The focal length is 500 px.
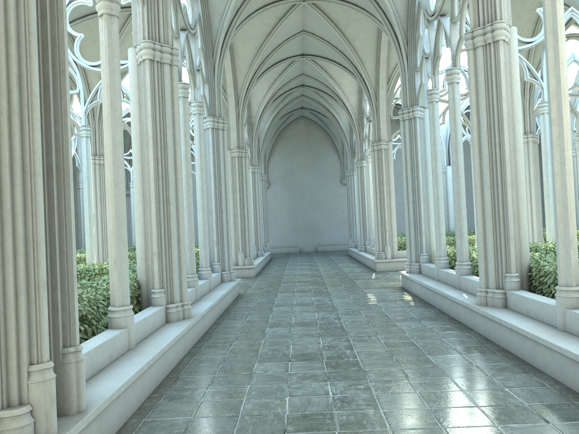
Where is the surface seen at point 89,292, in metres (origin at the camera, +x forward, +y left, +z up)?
(5.65, 2.26, -0.85)

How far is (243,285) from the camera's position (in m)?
13.6

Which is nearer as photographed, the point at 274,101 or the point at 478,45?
the point at 478,45

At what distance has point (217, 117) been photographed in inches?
448

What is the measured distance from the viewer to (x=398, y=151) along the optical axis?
28.6 m

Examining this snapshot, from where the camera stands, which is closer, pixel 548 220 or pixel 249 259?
pixel 548 220

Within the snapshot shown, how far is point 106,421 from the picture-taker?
374 centimetres

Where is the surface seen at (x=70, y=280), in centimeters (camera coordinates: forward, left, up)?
(340, 148, -43)

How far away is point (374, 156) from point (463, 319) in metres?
9.34

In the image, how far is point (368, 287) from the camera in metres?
11.8

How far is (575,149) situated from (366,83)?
401 inches

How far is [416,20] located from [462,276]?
581cm

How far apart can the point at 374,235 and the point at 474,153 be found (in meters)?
12.3

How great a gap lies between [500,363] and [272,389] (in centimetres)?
242

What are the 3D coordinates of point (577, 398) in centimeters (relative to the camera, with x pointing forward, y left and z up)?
(416, -239, -151)

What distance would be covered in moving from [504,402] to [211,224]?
26.3 ft

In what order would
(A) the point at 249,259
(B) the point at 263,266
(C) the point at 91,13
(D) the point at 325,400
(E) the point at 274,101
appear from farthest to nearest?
(E) the point at 274,101, (B) the point at 263,266, (A) the point at 249,259, (C) the point at 91,13, (D) the point at 325,400

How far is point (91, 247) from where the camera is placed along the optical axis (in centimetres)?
1149

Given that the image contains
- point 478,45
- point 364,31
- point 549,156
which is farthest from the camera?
point 364,31

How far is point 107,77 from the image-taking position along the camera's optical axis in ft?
16.9

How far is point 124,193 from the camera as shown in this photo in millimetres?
5224

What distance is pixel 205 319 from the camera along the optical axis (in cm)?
765
